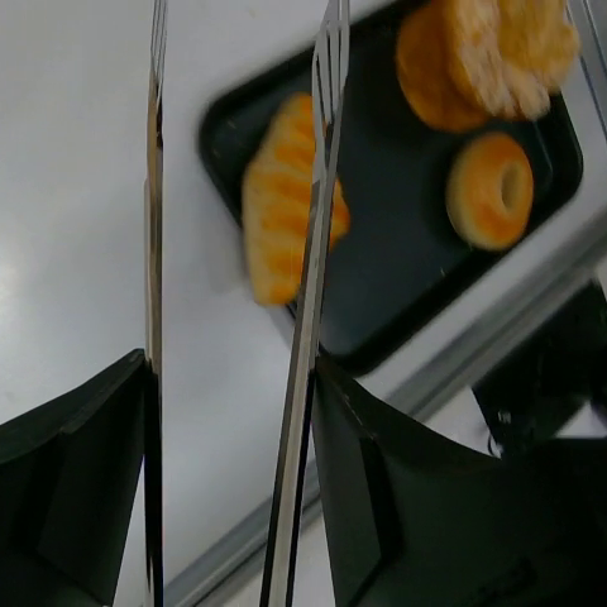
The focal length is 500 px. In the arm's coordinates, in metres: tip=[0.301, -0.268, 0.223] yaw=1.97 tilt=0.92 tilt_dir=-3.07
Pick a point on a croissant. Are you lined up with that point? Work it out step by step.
Croissant: pixel (275, 215)
Going straight down, the gripper lands at: (122, 322)
Error right in the picture ≈ 0.087 m
Error up in the picture ≈ 0.071 m
Picture right, in the arm's axes = (cos(yaw), sin(yaw)) = (cos(1.97), sin(1.97)) = (-0.389, 0.921)
Picture up, in the arm's axes = (-sin(yaw), cos(yaw)) = (-0.921, -0.389)
Move = error right × picture right + error up × picture up = 0.087 × (-0.389, 0.921) + 0.071 × (-0.921, -0.389) = (-0.099, 0.053) m
Goal = tip + move = (0.301, -0.268) + (-0.099, 0.053) = (0.202, -0.215) m
Distance to move = √((-0.099)² + 0.053²) = 0.112 m
Lined up (within 0.02 m)? 0.112 ≥ 0.02, so no
